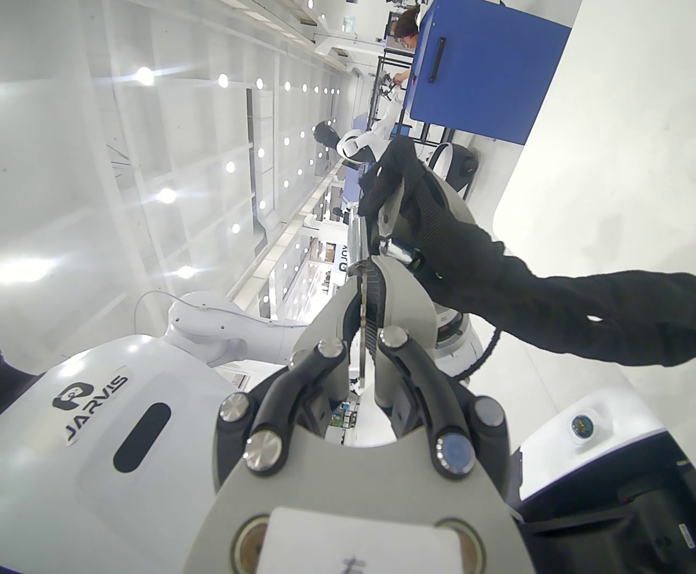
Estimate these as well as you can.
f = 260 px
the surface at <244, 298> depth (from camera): 478.7 cm
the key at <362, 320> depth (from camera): 11.4 cm
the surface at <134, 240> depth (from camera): 317.6 cm
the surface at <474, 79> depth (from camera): 90.2 cm
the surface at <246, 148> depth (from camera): 464.9 cm
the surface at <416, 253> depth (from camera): 15.0 cm
